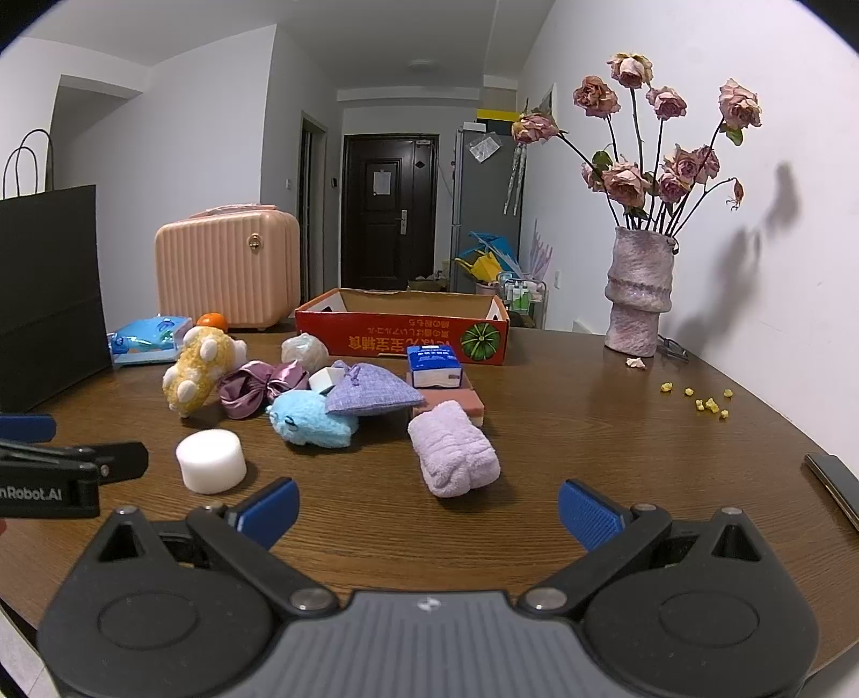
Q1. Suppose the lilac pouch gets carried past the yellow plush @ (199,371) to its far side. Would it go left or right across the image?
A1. Left.

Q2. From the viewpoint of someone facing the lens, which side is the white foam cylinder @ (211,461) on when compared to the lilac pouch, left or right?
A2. Right.

